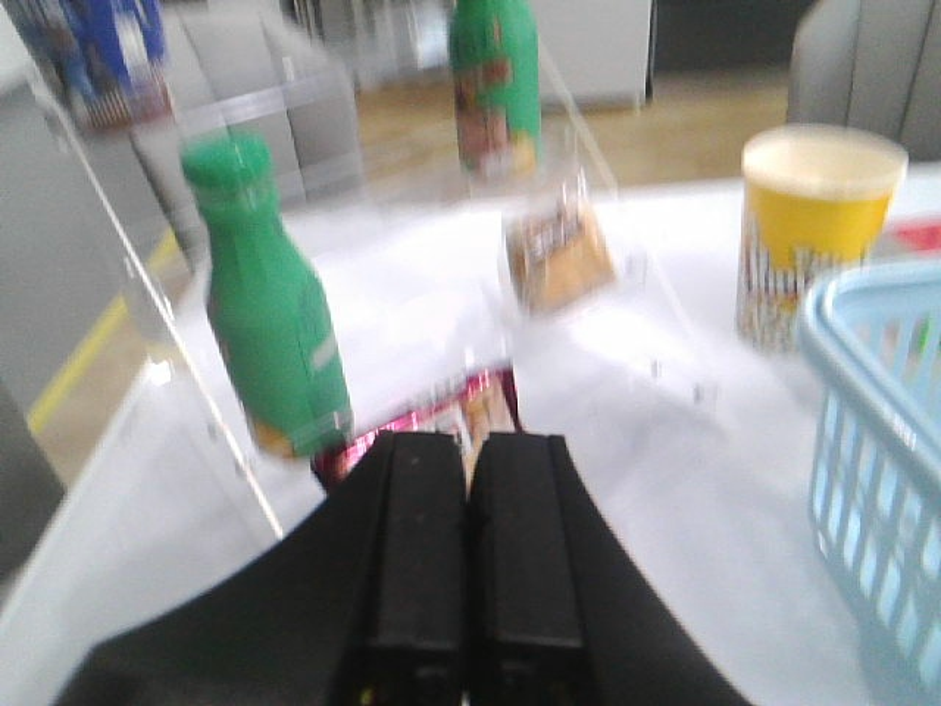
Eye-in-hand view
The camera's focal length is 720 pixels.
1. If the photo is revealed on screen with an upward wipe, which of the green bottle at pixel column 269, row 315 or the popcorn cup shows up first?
the green bottle
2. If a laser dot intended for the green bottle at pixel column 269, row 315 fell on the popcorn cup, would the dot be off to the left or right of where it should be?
right
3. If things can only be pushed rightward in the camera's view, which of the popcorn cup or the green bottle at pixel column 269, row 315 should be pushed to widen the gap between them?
the popcorn cup
